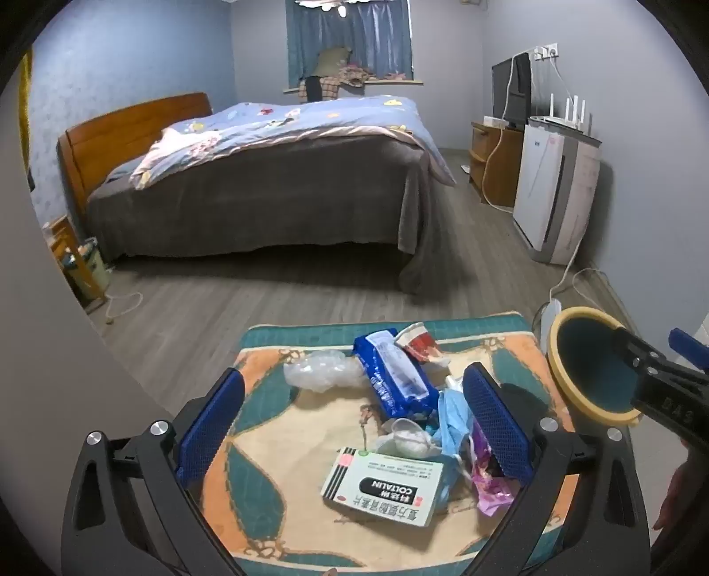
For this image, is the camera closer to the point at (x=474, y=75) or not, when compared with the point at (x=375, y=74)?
yes

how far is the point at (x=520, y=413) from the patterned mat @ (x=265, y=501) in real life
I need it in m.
~0.321 m

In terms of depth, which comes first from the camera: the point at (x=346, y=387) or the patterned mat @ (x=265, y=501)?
the patterned mat @ (x=265, y=501)

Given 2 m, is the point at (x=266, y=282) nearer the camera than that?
yes

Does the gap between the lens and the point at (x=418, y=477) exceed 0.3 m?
no

